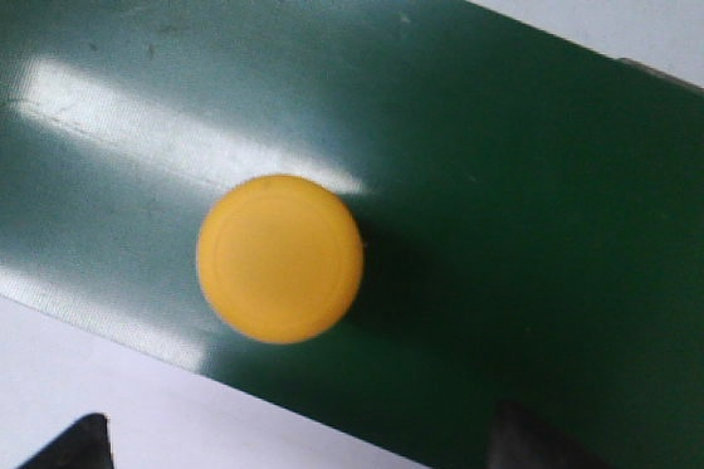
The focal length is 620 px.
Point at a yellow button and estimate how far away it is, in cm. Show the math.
Location: (280, 245)
Edges: (279, 175), (279, 342)
Apparent size = 342 - 175 = 167 px
Physical size ≈ 3.8 cm
Distance = focal length * physical size / apparent size = 620 * 3.8 / 167 = 14.1 cm
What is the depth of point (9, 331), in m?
0.296
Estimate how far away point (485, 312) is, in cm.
20.8
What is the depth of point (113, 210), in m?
0.211
